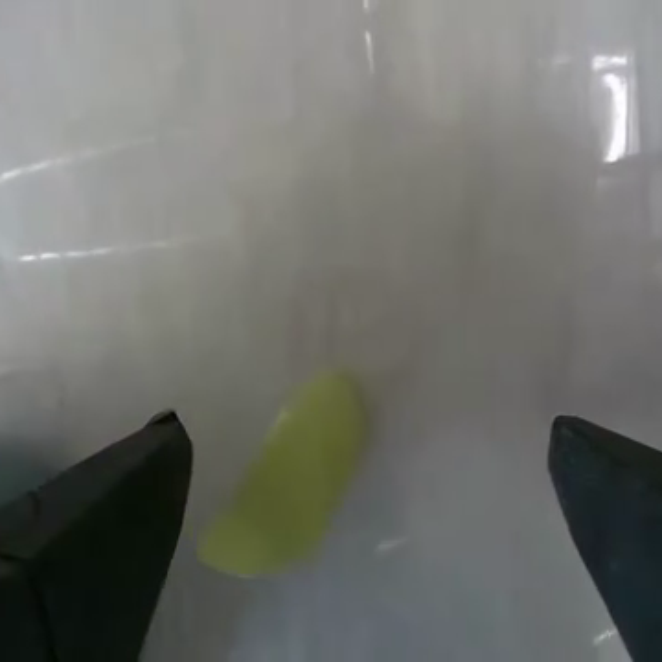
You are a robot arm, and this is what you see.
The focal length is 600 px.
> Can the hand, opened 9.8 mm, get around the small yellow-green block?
no
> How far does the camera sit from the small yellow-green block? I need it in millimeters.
141 mm
